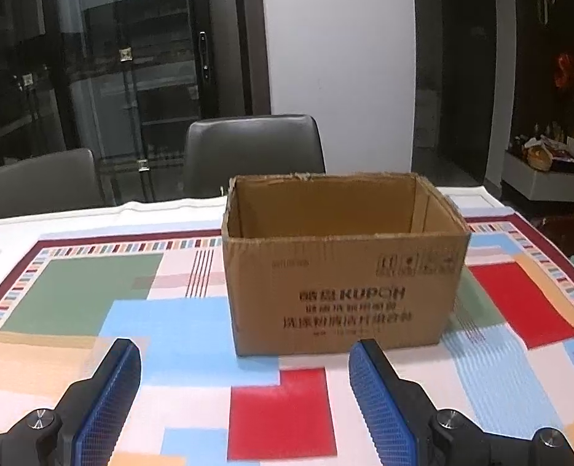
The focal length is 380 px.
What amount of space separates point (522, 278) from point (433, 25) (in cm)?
339.6

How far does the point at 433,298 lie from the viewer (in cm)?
35.2

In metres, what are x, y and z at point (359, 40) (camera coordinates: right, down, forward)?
(0.291, -0.725, 1.285)

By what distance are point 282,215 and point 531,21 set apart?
256.3 centimetres

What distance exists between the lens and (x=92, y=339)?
0.403 metres

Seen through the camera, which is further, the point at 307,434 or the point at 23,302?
the point at 23,302

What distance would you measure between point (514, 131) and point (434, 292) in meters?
2.491

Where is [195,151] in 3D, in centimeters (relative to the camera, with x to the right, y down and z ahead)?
(-24.4, -22.1, 98.7)

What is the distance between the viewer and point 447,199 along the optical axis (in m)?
0.378

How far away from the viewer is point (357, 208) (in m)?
0.458

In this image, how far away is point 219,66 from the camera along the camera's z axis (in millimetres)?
1392

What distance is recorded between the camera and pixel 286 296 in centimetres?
34.3

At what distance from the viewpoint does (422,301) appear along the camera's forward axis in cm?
35.3

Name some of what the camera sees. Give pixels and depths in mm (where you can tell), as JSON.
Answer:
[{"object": "open cardboard box", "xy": [342, 272], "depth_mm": 332}, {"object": "dining table", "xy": [463, 198], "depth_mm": 761}, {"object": "tall sliding glass doors", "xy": [102, 33]}]

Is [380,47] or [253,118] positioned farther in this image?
[380,47]

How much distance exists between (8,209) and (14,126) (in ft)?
3.384

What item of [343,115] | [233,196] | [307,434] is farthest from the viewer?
[343,115]

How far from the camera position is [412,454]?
68mm
